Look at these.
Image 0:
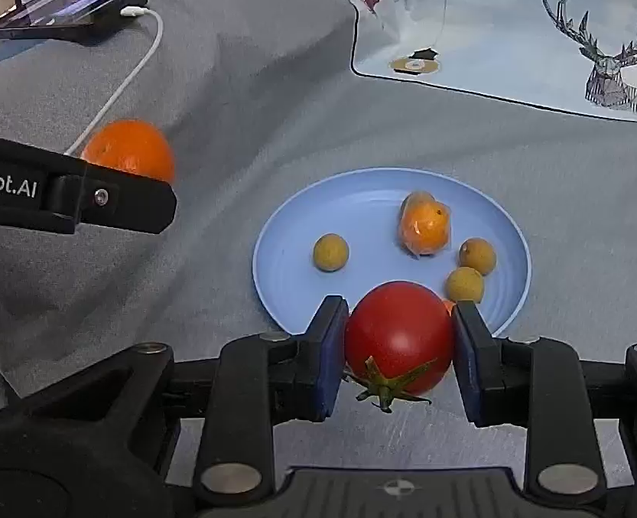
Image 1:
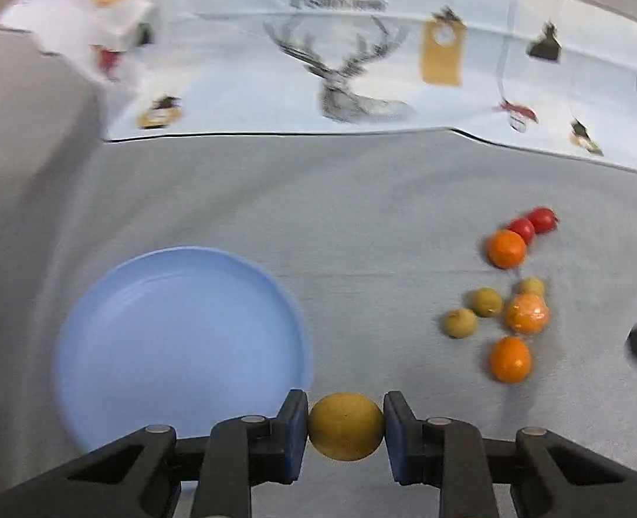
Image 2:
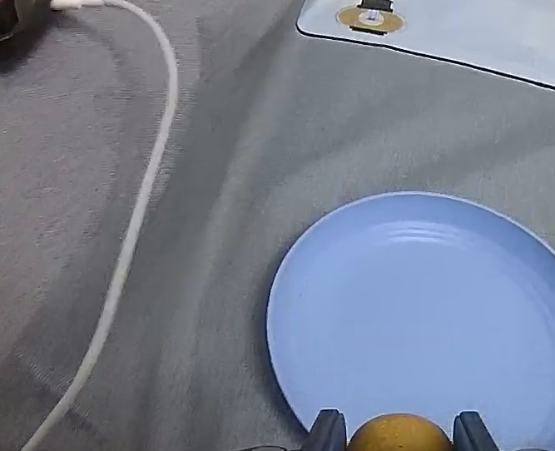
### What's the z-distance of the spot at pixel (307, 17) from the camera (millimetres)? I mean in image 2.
The spot at pixel (307, 17) sits about 540 mm away.

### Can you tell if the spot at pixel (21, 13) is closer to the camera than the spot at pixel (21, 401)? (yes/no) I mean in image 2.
No

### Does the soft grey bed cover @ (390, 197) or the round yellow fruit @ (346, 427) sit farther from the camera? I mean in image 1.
The soft grey bed cover sits farther back.

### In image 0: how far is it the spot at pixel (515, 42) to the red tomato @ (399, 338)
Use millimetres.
Somewhere around 630 mm.

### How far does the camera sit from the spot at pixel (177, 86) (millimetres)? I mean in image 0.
Looks like 414 mm.

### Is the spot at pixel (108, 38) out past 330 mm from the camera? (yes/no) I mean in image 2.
No

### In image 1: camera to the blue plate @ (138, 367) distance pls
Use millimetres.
That's 307 mm.

